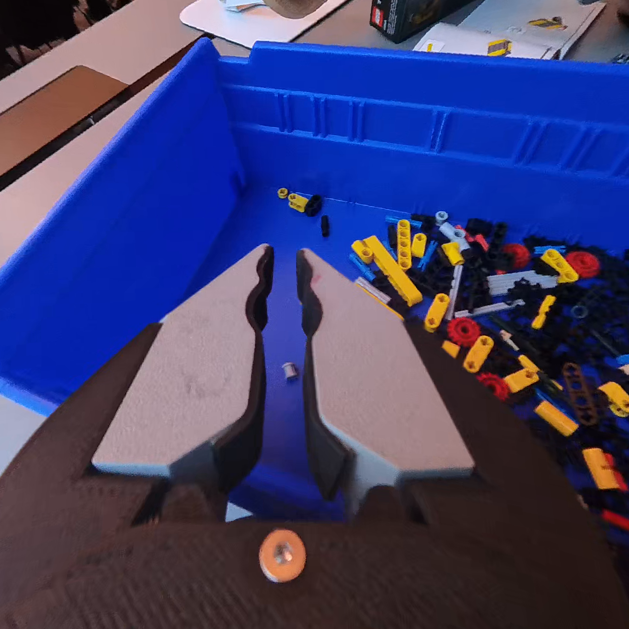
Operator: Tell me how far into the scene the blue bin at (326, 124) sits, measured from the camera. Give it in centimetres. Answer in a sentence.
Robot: It's roughly 23cm from the lens.
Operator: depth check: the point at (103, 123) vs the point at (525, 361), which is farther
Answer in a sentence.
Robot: The more distant is the point at (103, 123).
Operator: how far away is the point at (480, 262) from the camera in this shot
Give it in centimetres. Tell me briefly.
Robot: Roughly 24cm.
